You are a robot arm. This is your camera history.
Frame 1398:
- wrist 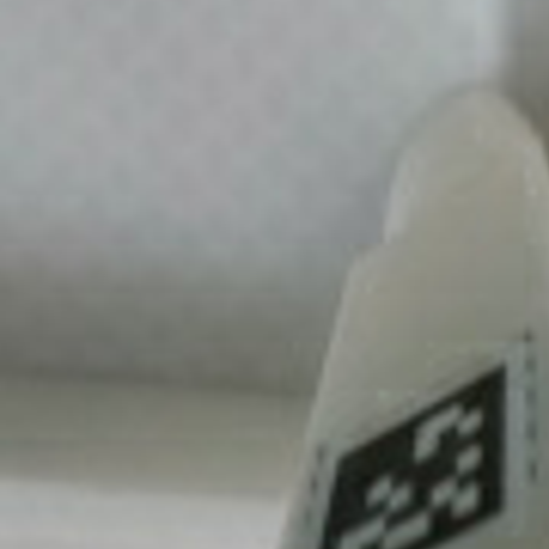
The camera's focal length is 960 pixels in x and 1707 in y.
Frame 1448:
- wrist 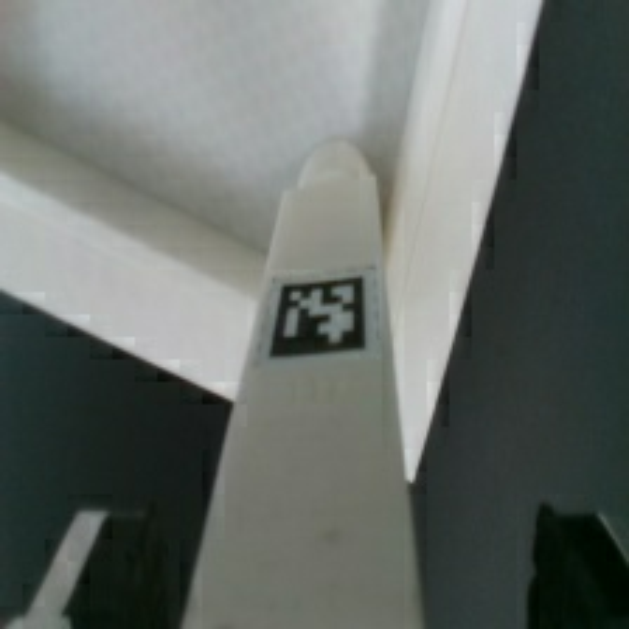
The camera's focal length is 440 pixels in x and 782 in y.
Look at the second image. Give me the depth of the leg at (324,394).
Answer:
Around 85 millimetres.
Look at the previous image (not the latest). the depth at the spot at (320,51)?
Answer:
179 millimetres from the camera.
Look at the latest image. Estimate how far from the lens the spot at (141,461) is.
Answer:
223 millimetres, roughly.
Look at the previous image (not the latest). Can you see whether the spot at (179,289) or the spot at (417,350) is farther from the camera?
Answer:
My answer is the spot at (179,289).
